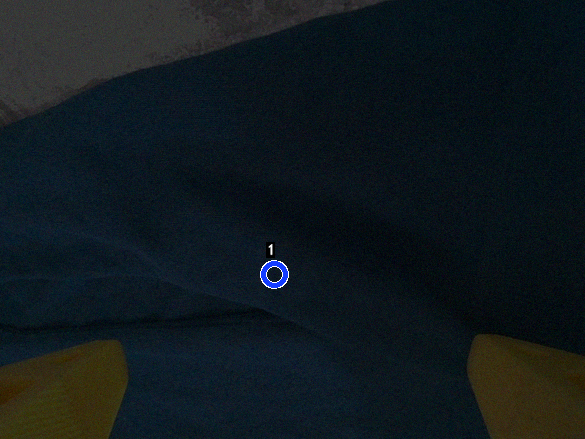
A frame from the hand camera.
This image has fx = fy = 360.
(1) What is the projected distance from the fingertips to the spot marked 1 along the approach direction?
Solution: The forward distance from the fingertips along the gripper's axis to the spot marked 1 is 3.9 centimeters.
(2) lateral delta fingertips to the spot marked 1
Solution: The lateral offset of the spot marked 1 from the gripper fingertips is 0.8 centimeters left.
